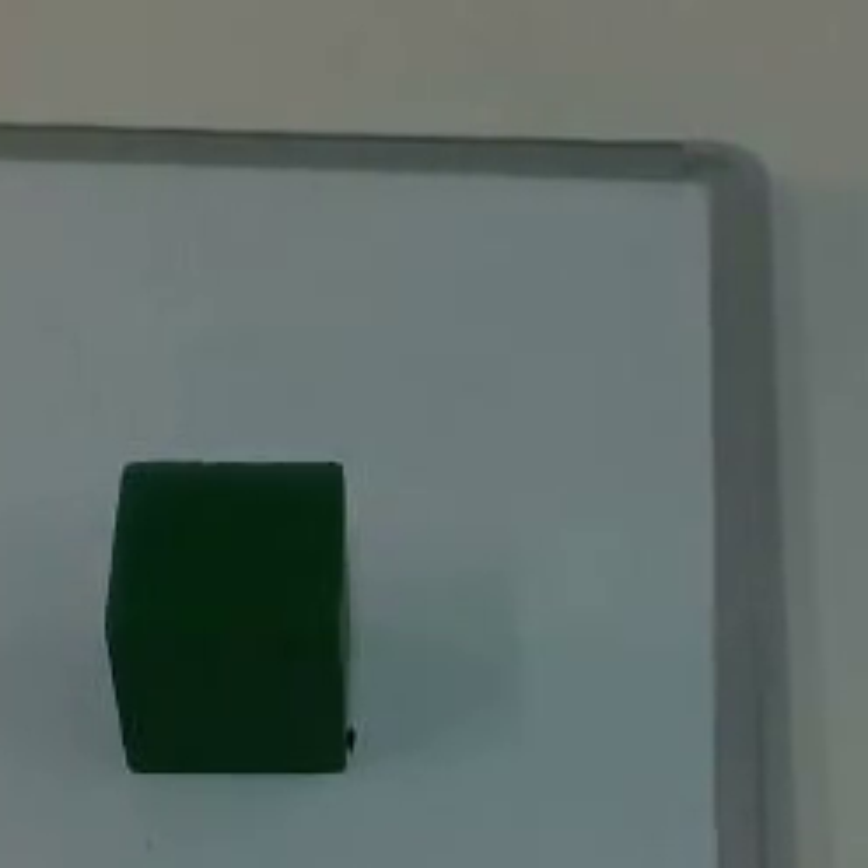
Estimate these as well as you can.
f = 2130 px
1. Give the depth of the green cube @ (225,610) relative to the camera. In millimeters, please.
432
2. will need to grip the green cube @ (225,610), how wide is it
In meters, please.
0.049
